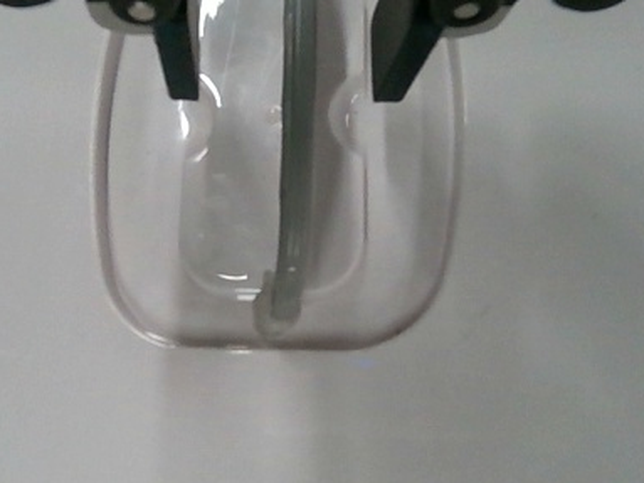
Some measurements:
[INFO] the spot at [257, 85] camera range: 7.1 in
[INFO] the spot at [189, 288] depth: 6.6 in
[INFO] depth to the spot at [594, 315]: 6.5 in
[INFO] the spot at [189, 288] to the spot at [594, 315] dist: 4.0 in
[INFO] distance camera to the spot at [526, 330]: 6.5 in
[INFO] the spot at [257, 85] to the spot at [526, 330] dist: 3.7 in
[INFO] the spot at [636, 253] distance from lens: 6.6 in
